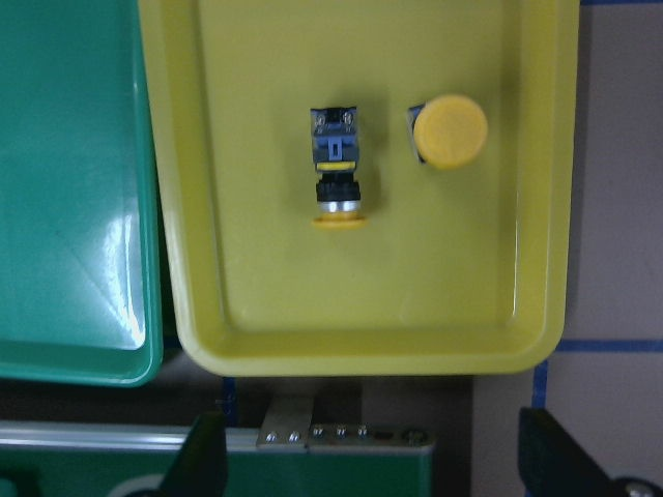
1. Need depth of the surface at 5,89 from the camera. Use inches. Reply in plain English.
The surface at 5,89 appears at a camera distance of 13 in.
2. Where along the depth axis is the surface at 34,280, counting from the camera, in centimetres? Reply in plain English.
The surface at 34,280 has a depth from the camera of 37 cm.
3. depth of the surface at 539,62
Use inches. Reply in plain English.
Relative to the camera, the surface at 539,62 sits at a depth of 12 in.
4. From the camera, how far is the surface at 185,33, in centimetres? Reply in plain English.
The surface at 185,33 has a depth from the camera of 32 cm.
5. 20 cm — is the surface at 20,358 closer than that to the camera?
no
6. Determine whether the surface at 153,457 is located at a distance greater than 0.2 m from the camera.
yes
